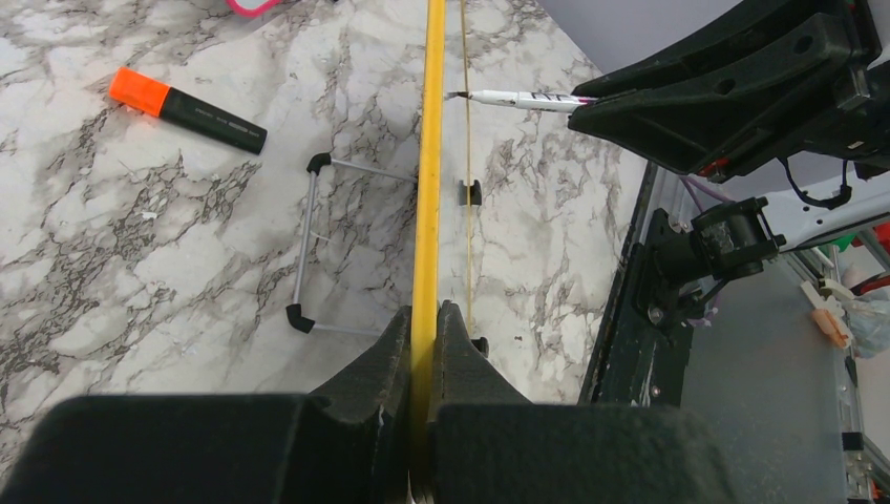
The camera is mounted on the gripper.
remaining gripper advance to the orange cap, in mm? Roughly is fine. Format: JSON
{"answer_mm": 218}
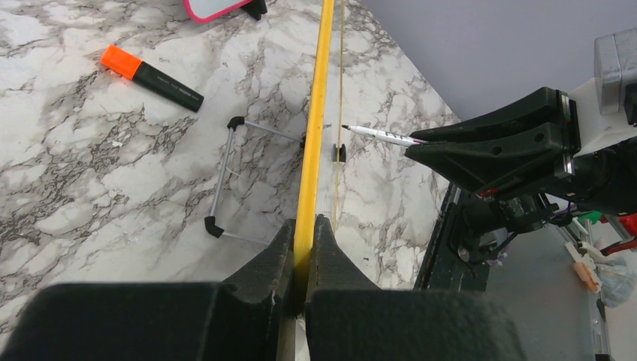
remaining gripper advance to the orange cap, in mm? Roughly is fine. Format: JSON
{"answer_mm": 237}
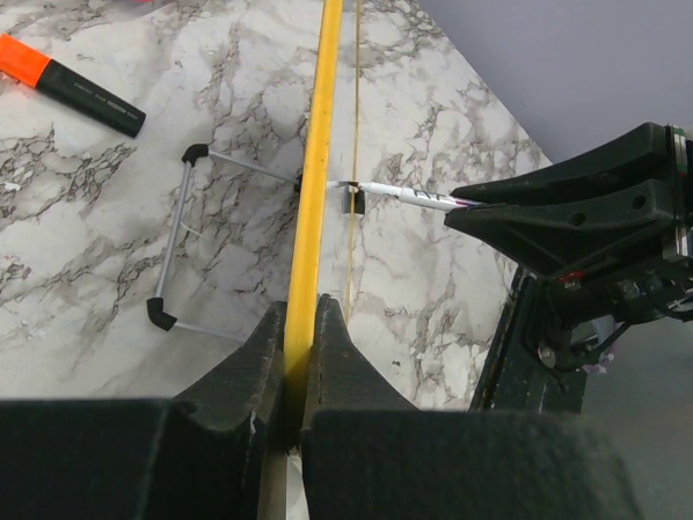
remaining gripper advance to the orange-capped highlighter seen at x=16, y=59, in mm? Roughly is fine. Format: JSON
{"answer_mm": 234}
